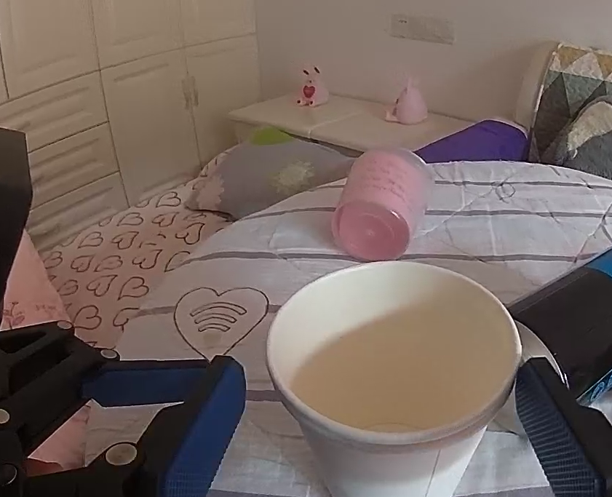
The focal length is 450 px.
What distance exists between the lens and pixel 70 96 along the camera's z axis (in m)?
1.535

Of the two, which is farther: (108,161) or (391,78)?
(108,161)

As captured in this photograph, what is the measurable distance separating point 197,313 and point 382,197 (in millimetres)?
142

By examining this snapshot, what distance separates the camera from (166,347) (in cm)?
25.7

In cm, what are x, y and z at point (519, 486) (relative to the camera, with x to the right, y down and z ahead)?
(8.7, 10.3, 15.7)

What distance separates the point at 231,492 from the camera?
0.567 feet

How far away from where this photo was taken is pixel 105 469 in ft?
0.229

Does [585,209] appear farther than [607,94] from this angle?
No

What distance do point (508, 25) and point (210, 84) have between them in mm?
1318

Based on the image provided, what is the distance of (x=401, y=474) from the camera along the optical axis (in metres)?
0.109

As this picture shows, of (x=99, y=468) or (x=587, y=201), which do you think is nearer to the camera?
(x=99, y=468)

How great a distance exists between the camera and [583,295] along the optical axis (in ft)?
0.572

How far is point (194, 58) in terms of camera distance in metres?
1.826

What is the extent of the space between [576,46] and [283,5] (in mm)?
1282

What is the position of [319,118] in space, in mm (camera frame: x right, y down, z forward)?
(37, -442, 1498)

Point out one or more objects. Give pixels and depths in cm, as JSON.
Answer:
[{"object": "pink jar", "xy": [379, 203], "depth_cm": 29.0}, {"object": "white paper cup", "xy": [393, 404], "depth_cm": 15.9}]

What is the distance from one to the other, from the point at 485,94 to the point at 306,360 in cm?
135.1

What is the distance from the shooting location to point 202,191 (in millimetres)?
1377
